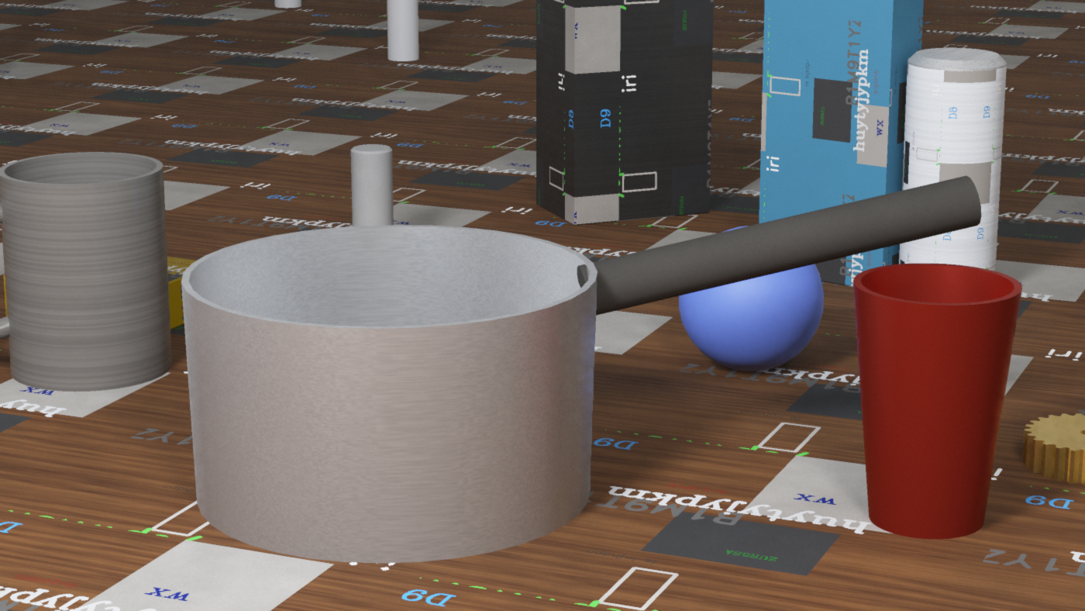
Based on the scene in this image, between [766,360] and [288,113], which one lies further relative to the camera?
[288,113]

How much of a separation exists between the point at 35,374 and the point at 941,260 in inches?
19.21

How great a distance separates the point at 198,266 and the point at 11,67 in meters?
1.144

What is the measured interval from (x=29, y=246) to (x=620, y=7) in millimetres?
464

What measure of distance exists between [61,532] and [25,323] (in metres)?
0.207

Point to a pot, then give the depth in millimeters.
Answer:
(446, 395), 864 millimeters

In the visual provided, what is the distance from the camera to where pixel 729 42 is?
2.165 meters

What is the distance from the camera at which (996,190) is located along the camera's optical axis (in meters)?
1.243

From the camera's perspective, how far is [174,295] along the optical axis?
3.927ft

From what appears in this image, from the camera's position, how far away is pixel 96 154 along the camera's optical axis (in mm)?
1140

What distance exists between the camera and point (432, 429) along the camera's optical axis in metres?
0.867

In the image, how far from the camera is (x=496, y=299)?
100.9 cm

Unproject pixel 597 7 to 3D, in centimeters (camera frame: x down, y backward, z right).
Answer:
(-18.3, -139.9, 3.4)

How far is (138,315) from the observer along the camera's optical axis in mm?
1097

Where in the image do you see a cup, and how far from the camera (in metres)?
[932, 391], 0.882 metres

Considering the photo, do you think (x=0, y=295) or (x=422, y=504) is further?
(x=0, y=295)

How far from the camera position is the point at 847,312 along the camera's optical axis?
123.3 centimetres

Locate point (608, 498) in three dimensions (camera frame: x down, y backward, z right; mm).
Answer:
(81, -949, 28)
